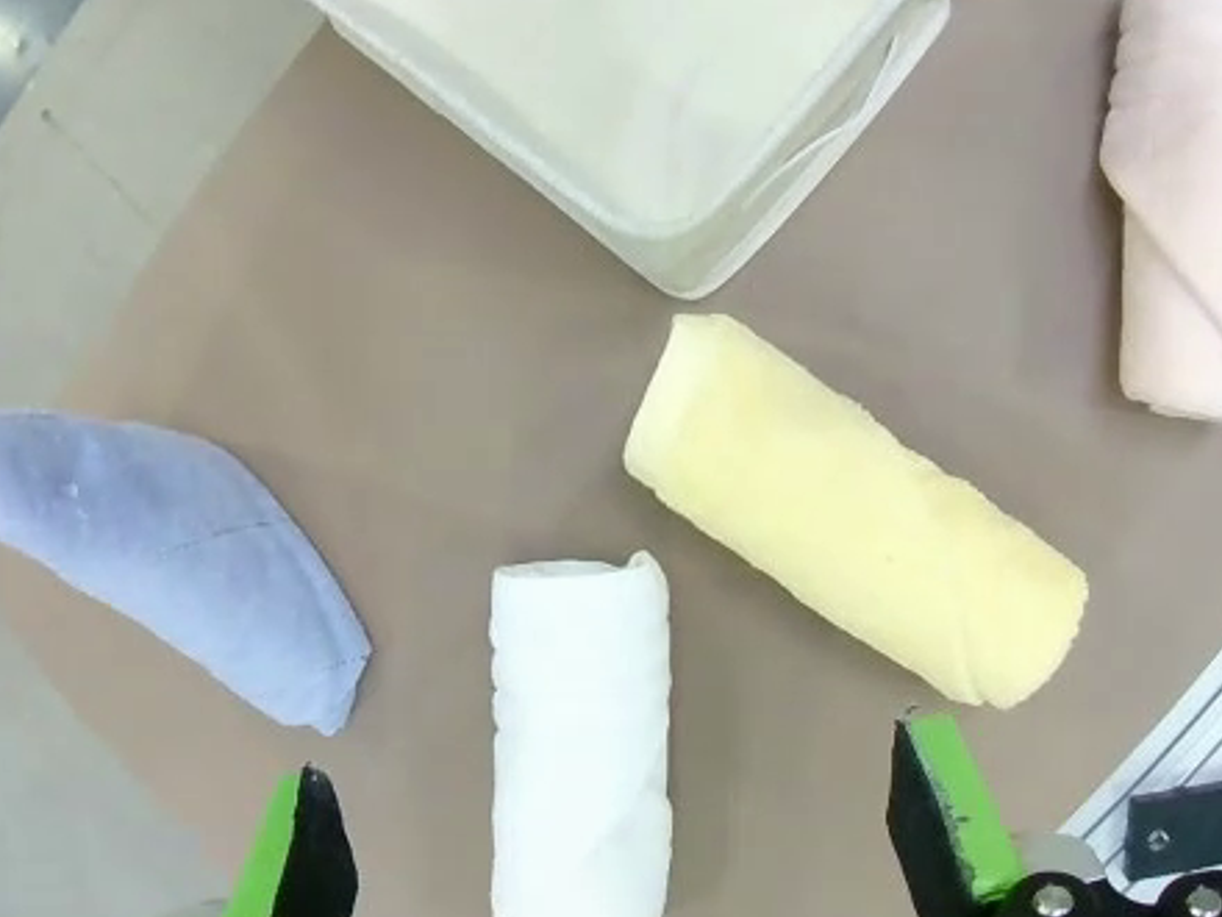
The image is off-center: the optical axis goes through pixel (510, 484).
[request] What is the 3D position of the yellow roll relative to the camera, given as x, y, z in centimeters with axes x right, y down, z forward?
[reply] (11.4, -0.6, 41.0)
